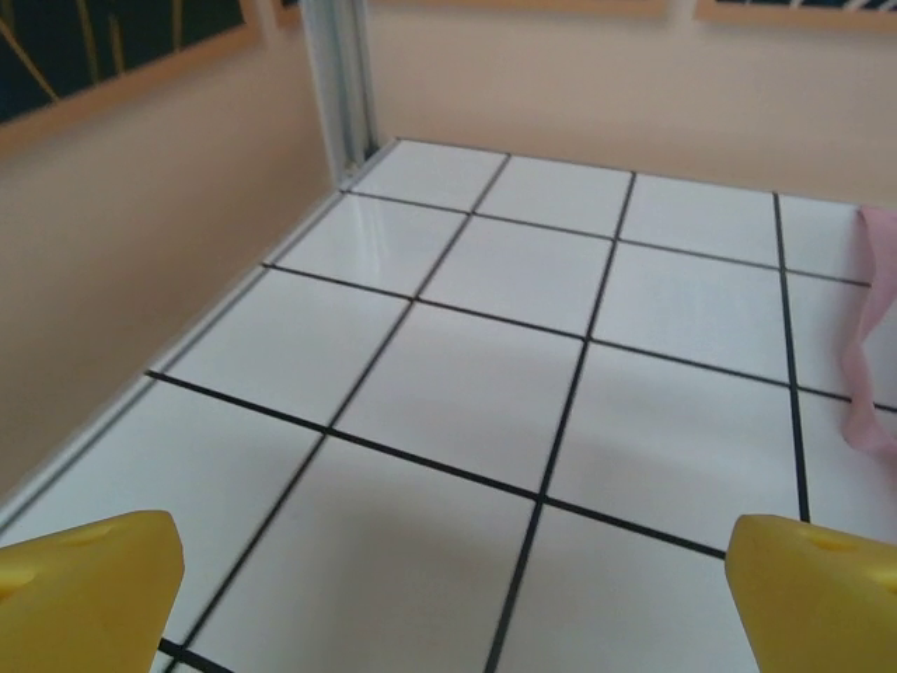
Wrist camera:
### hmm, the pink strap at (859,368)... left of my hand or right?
right

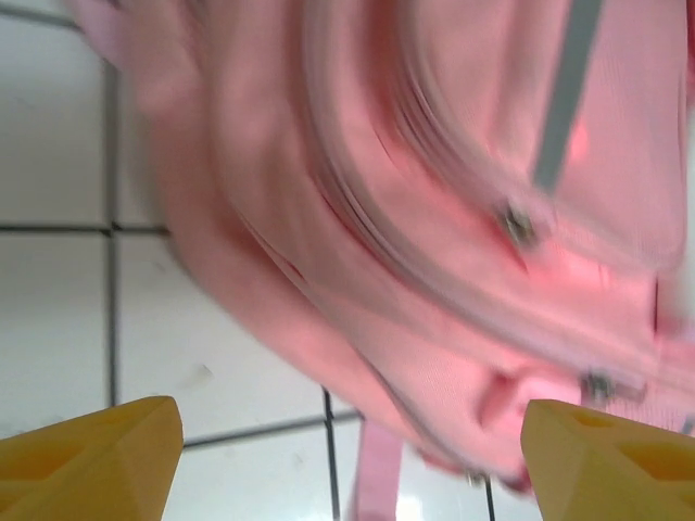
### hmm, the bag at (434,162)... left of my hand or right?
right

